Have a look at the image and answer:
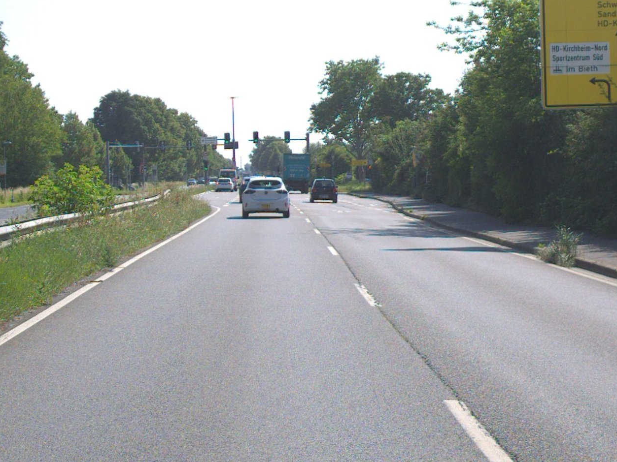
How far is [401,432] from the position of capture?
1000cm

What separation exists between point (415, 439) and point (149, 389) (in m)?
2.74

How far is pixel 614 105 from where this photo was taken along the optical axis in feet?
131

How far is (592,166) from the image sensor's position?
4321 centimetres

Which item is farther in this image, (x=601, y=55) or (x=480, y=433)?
(x=601, y=55)

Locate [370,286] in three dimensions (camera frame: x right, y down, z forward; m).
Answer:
(0.82, 0.73, 22.45)

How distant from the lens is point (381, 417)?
34.9ft

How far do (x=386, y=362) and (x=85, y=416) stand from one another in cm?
370

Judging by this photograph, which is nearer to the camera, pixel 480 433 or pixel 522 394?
pixel 480 433

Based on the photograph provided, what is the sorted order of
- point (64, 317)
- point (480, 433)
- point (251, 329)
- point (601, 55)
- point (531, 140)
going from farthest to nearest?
point (531, 140) > point (601, 55) > point (64, 317) > point (251, 329) > point (480, 433)

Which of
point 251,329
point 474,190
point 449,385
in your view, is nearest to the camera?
point 449,385

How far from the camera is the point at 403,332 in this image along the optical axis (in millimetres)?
16204

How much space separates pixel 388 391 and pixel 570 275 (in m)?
14.2

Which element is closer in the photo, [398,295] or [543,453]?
[543,453]

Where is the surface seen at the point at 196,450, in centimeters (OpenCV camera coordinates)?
(-61, 119, 924)

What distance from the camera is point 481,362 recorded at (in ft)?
45.4

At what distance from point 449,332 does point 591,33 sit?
974 inches

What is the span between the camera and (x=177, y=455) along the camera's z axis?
916 centimetres

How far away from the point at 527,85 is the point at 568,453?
40.7m

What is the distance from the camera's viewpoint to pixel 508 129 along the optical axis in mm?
49902

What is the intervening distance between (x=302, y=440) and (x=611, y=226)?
1095 inches

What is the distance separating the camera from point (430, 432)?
10215mm

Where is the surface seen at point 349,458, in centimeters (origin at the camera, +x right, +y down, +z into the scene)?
(22, 124, 927)
